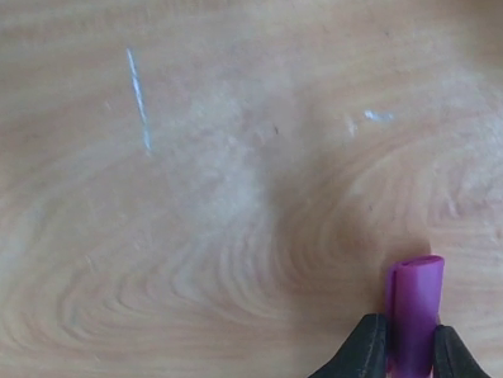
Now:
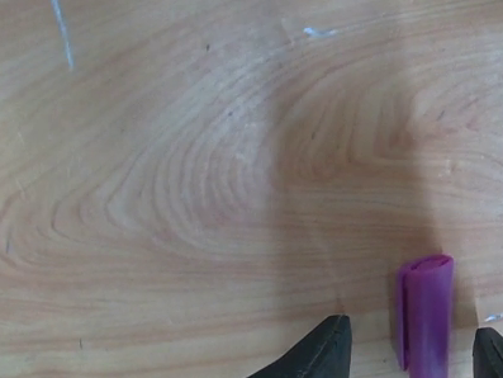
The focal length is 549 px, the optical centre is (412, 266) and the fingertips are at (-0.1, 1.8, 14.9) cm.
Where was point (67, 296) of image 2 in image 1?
[126, 365]
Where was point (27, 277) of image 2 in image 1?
[88, 348]
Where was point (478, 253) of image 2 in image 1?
out of view
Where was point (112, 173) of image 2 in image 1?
[179, 246]
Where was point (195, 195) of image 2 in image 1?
[258, 266]
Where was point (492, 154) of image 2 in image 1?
out of view
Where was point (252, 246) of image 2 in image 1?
[310, 313]
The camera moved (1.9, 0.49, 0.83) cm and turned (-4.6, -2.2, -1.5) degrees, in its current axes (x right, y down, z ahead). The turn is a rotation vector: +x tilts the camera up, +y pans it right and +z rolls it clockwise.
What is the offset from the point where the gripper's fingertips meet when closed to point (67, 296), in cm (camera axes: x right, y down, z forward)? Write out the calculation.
Same point in image 1: (126, 365)
Lens distortion: small
With the camera's turn undone = (126, 365) rotated by (4.6, 2.2, 1.5) degrees = (153, 312)
Parallax in x = 153 - 67 = 86 px
Pixels from centre = 153 - 412 = -259 px
Depth = (focal length * move right - pixels from centre * move ahead) / parallax = (549 * 1.9 - (-259) * 0.83) / 86 = (1043.1 - (-214.97)) / 86 = 1258.07 / 86 = 14.6 cm
Right of the camera ~ -9.3 cm
Down from the camera ~ 0.8 cm
Offset = (right, down, depth) - fingertips = (-9.3, 0.8, 14.6) - (-0.1, 1.8, 14.9) = (-9.2, -1.0, -0.3) cm
Is that point where the fingertips would close? no
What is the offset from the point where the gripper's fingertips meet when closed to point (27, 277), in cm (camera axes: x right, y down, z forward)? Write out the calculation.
Same point in image 1: (88, 348)
Lens distortion: small
With the camera's turn undone = (88, 348) rotated by (4.6, 2.2, 1.5) degrees = (117, 294)
Parallax in x = 117 - 27 = 90 px
Pixels from centre = 117 - 412 = -295 px
Depth = (focal length * move right - pixels from centre * move ahead) / parallax = (549 * 1.9 - (-295) * 0.83) / 90 = (1043.1 - (-244.85)) / 90 = 1287.95 / 90 = 14.3 cm
Right of the camera = (x - centre x) * depth / focal length = (27 - 412) * 14.3 / 549 = -10.0 cm
Down from the camera = (y - centre y) * depth / focal length = (277 - 266) * 14.3 / 549 = 0.3 cm
Offset = (right, down, depth) - fingertips = (-10.0, 0.3, 14.3) - (-0.1, 1.8, 14.9) = (-9.9, -1.5, -0.6) cm
Is that point where the fingertips would close? no
